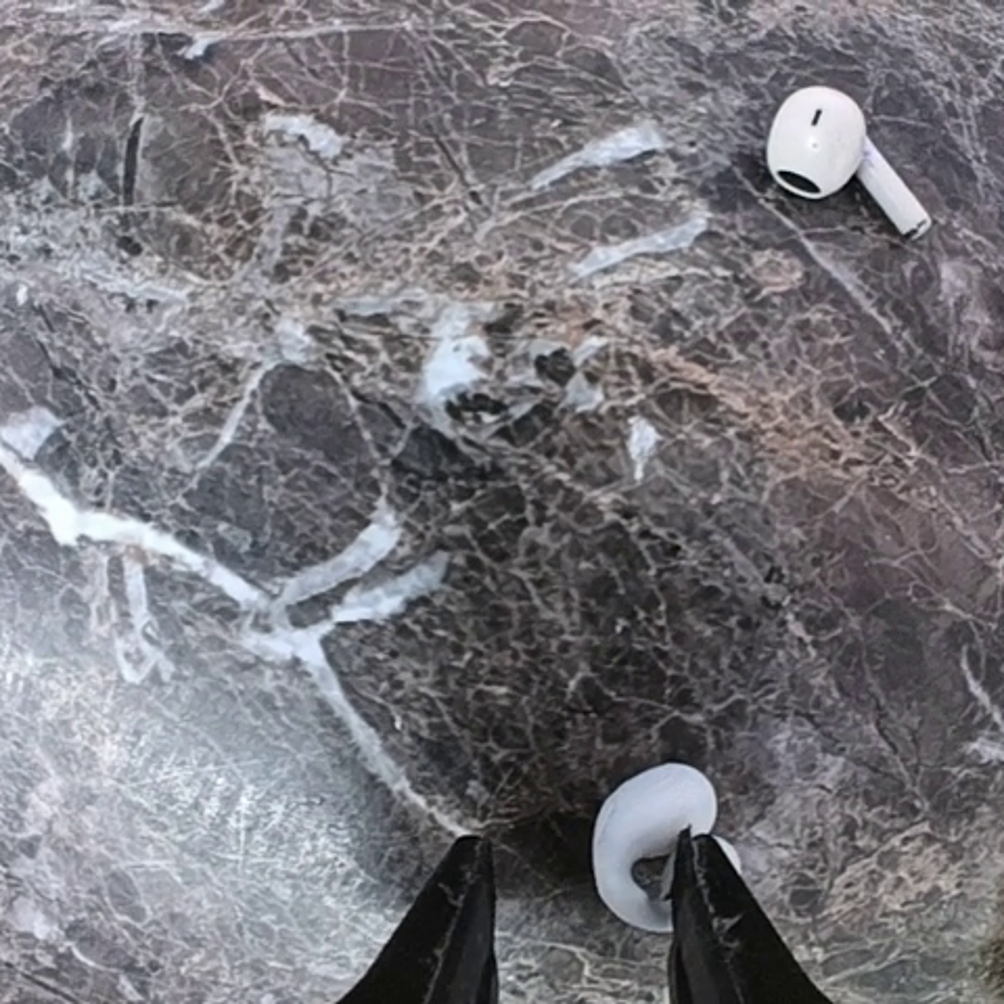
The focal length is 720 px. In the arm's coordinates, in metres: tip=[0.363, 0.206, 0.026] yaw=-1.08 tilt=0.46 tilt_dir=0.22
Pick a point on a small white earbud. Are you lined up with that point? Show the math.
Small white earbud: at (643, 835)
Spot straight below the gripper: (572, 827)
Error right in the image ≈ 0.011 m
Error up in the image ≈ 0.000 m
Image right, in the arm's axes = (cos(yaw), sin(yaw)) = (cos(-1.08), sin(-1.08)) = (0.471, -0.882)
Image up, in the arm's axes = (-sin(yaw), cos(yaw)) = (0.882, 0.471)
Move = error right · image right + error up · image up = 0.011 · (0.471, -0.882) + 0.000 · (0.882, 0.471) = (0.005, -0.010) m
New position = tip + move = (0.363, 0.206) + (0.005, -0.010) = (0.368, 0.196) m
Length of the move = √(0.005² + (-0.010)²) = 0.011 m
Lined up (within 0.02 m)? 0.011 < 0.02, so yes
